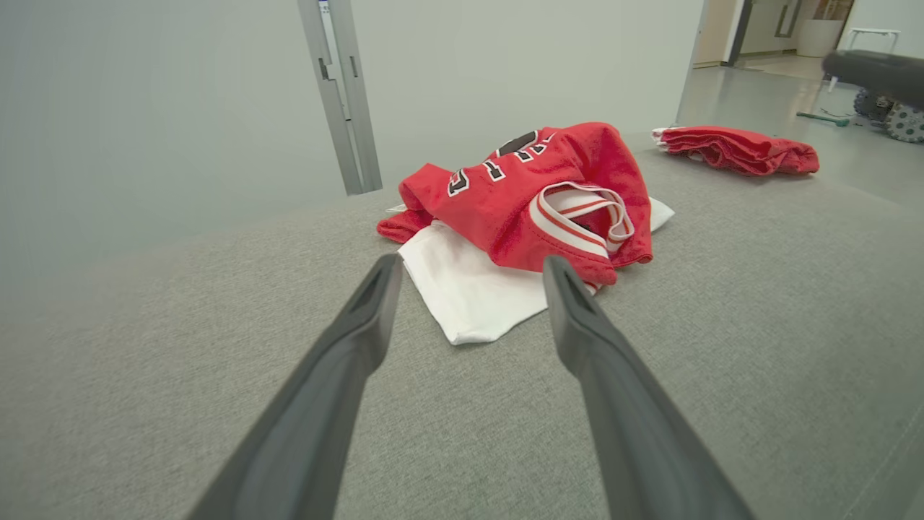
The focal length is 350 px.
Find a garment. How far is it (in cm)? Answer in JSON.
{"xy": [502, 197], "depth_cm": 26.4}
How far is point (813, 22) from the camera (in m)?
3.446
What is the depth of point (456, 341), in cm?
22.8
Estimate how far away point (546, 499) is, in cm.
16.5
